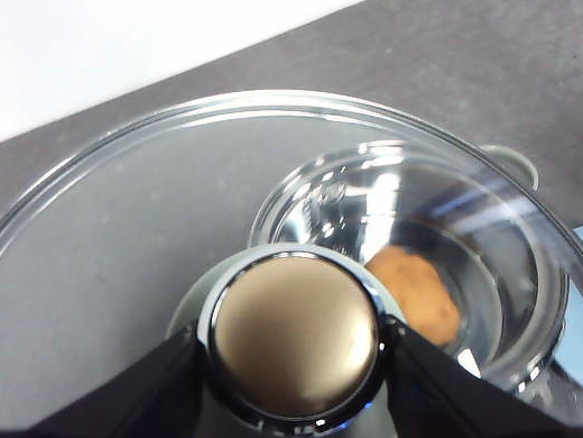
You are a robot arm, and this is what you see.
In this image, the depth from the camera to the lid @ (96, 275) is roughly 561 mm.
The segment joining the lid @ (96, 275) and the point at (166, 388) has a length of 503 mm.
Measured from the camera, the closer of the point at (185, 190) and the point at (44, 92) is the point at (185, 190).
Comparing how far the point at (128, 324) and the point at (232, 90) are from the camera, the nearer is the point at (128, 324).
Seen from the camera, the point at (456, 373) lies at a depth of 97 mm.
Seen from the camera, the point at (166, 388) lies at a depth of 97 mm.
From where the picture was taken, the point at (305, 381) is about 106 mm away.
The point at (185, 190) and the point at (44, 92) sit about 273 mm from each other.
